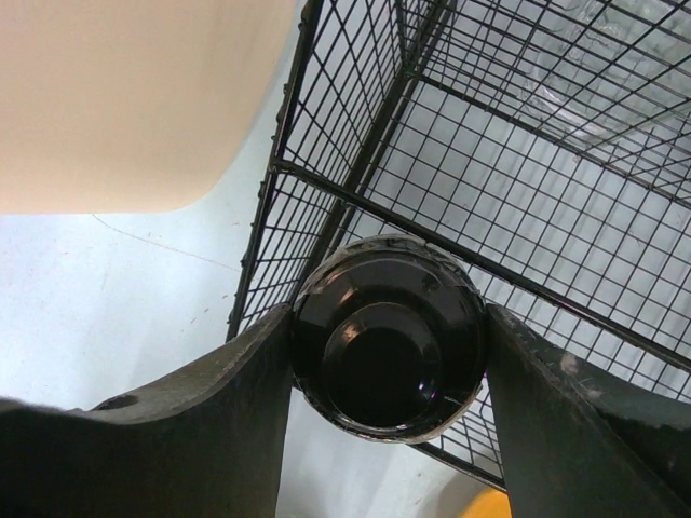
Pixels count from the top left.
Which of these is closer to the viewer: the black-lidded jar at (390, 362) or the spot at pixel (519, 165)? the black-lidded jar at (390, 362)
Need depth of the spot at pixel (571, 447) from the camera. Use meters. about 0.073 metres
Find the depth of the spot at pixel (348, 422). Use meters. about 0.120 metres
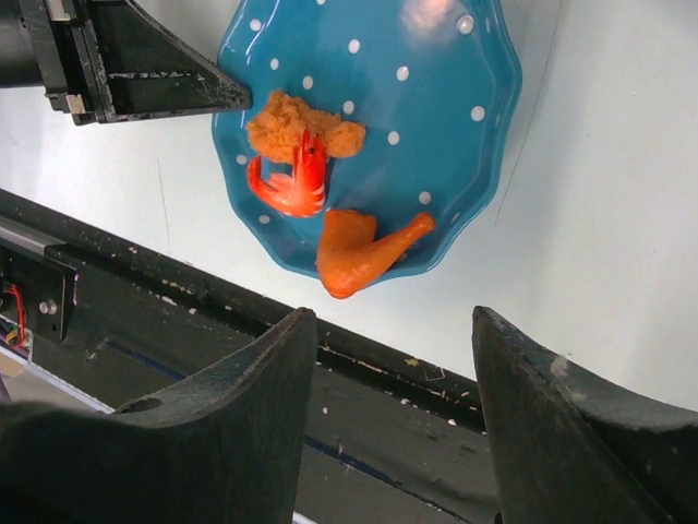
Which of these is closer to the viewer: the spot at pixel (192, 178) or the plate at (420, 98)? the plate at (420, 98)
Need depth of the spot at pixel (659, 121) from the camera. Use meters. about 0.214 metres
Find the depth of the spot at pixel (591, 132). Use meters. about 0.229 metres
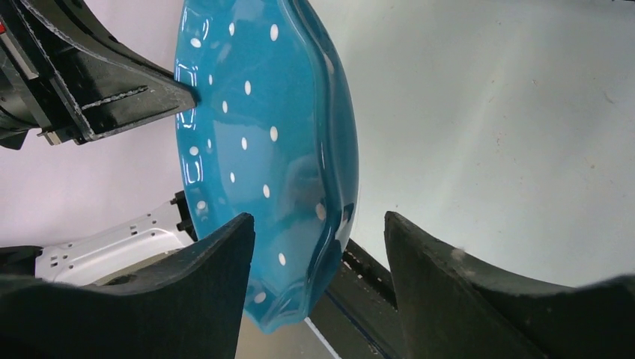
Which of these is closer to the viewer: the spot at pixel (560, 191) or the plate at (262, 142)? the plate at (262, 142)
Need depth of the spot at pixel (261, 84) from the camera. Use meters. about 0.162 metres
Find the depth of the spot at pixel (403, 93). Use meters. about 0.381 metres
